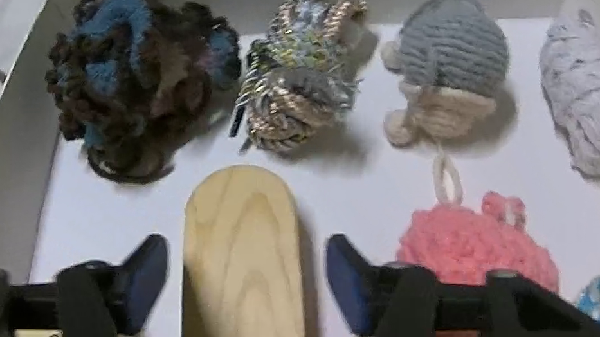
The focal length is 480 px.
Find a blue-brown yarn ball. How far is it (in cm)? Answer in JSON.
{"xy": [138, 79], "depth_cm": 20.0}
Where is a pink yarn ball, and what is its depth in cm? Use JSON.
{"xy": [479, 246], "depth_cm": 13.7}
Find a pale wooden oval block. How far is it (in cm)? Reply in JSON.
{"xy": [244, 285], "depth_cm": 16.2}
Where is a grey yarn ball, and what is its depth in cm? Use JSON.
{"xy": [453, 60], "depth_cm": 18.4}
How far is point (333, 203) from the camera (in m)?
0.202
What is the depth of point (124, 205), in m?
0.217
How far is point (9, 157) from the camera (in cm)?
20.4
